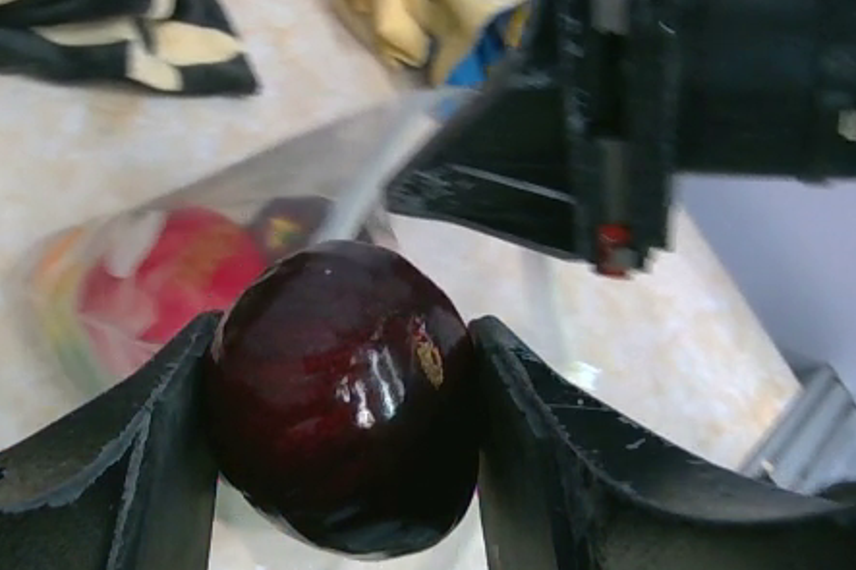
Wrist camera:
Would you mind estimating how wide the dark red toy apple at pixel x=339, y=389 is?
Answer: approximately 4.2 cm
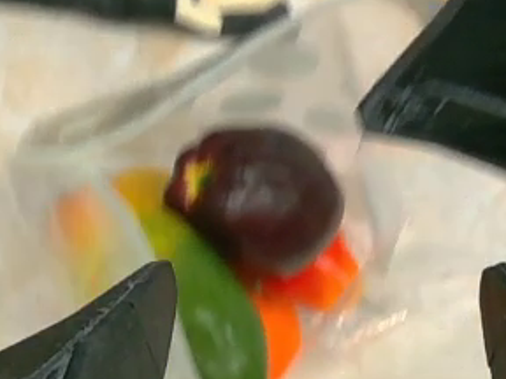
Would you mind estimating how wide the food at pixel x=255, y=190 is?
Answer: approximately 7.6 cm
